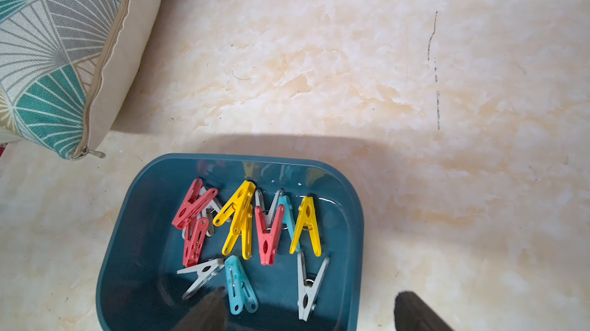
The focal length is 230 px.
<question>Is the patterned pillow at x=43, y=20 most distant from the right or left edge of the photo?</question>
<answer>right</answer>
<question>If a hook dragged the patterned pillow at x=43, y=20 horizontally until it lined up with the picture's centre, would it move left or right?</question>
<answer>right</answer>
